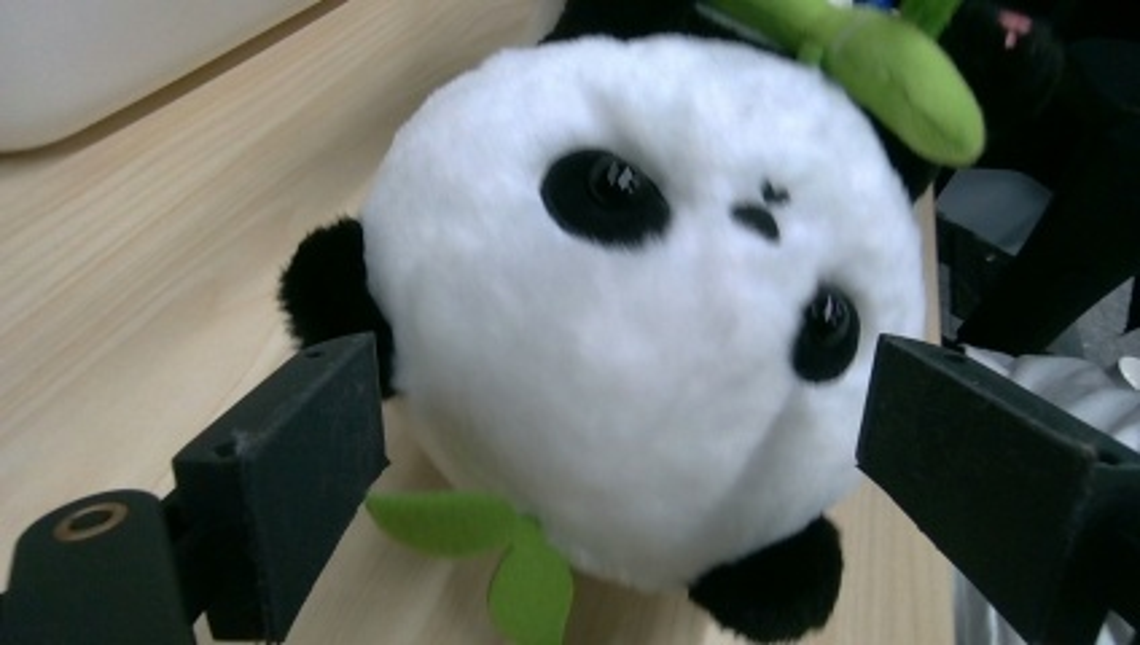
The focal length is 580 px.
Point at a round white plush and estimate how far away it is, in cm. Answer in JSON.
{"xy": [611, 401], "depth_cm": 10.0}
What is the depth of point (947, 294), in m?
1.285
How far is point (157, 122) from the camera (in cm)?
22.1
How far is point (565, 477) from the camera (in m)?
0.105
